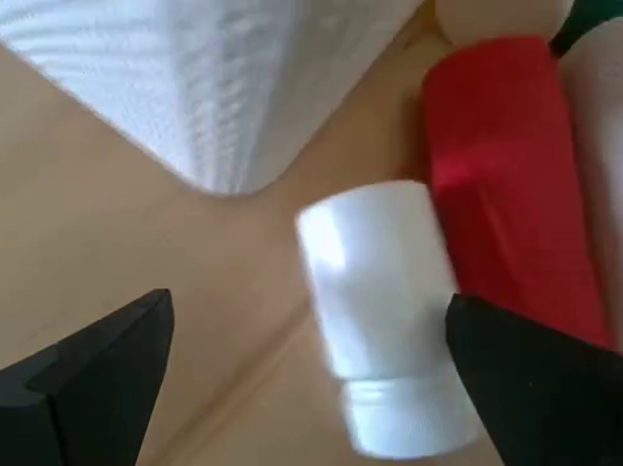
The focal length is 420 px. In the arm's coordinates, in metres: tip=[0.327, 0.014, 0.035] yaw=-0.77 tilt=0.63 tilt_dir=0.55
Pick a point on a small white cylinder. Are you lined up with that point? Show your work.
Small white cylinder: pixel (385, 310)
Where the gripper would land if it went straight down: (284, 317)
Offset right in the picture ≈ 0.022 m
Offset up in the picture ≈ 0.000 m
Picture right, in the arm's axes = (cos(yaw), sin(yaw)) = (cos(-0.77), sin(-0.77)) = (0.718, -0.696)
Picture up, in the arm's axes = (-sin(yaw), cos(yaw)) = (0.696, 0.718)
Move = offset right · picture right + offset up · picture up = 0.022 · (0.718, -0.696) + 0.000 · (0.696, 0.718) = (0.016, -0.015) m
Target = tip + move = (0.327, 0.014) + (0.016, -0.015) = (0.343, -0.001) m
Distance to move = √(0.016² + (-0.015)²) = 0.022 m
Lined up (within 0.02 m)? 0.022 ≥ 0.02, so no
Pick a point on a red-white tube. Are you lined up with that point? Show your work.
Red-white tube: pixel (503, 179)
Where the gripper would land if it went straight down: (284, 317)
Offset right in the picture ≈ 0.060 m
Offset up in the picture ≈ 0.039 m
Picture right, in the arm's axes = (cos(yaw), sin(yaw)) = (cos(-0.77), sin(-0.77)) = (0.718, -0.696)
Picture up, in the arm's axes = (-sin(yaw), cos(yaw)) = (0.696, 0.718)
Move = offset right · picture right + offset up · picture up = 0.060 · (0.718, -0.696) + 0.039 · (0.696, 0.718) = (0.070, -0.014) m
Target = tip + move = (0.327, 0.014) + (0.070, -0.014) = (0.397, 0.000) m
Distance to move = √(0.070² + (-0.014)²) = 0.071 m
Lined up (within 0.02 m)? 0.071 ≥ 0.02, so no
